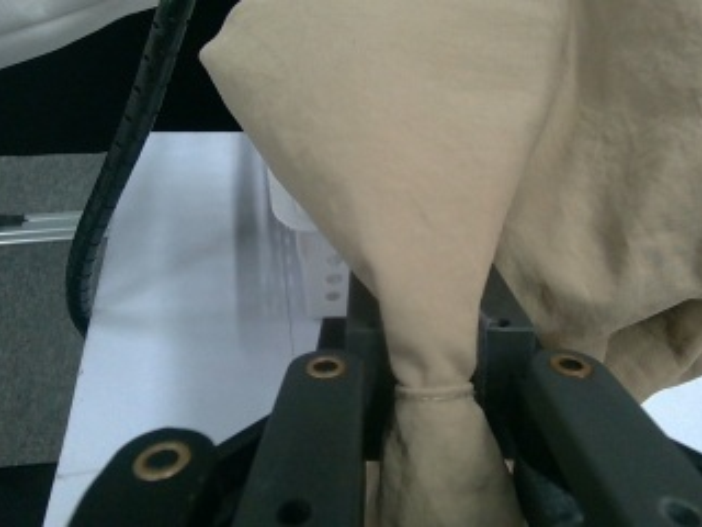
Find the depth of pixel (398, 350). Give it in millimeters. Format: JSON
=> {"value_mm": 80}
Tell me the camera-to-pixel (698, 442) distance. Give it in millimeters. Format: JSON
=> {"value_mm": 236}
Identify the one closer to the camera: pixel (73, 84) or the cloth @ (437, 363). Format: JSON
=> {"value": "cloth @ (437, 363)"}
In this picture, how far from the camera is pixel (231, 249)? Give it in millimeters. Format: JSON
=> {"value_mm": 304}
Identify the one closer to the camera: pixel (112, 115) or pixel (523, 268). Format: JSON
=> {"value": "pixel (523, 268)"}
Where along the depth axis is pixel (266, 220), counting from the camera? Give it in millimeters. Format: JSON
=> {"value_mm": 322}
